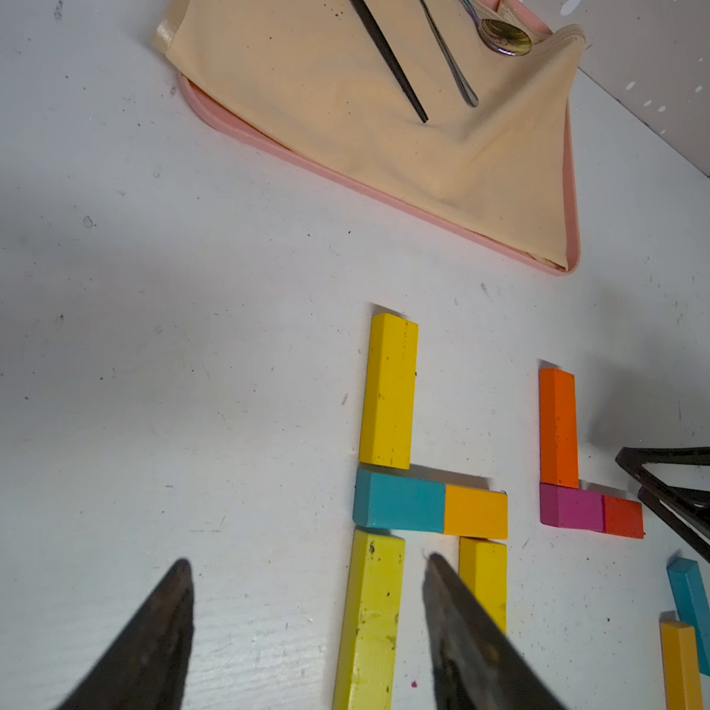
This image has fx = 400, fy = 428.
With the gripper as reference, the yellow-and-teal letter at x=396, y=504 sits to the right.
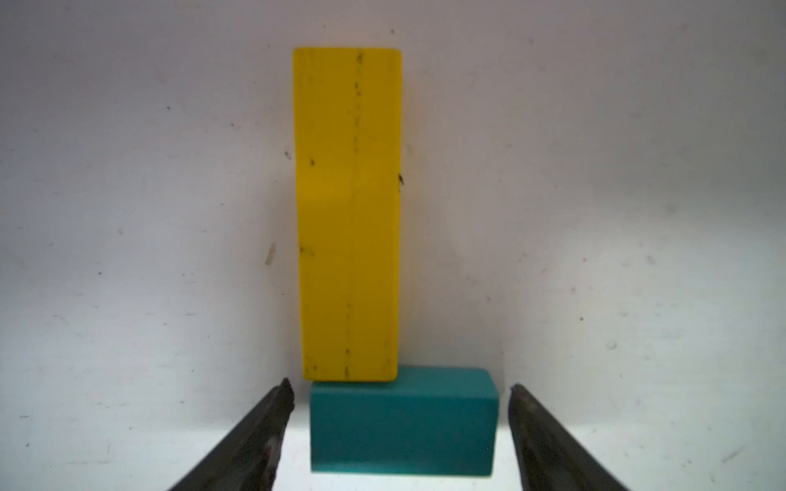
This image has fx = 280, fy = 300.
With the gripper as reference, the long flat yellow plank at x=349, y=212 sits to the left.
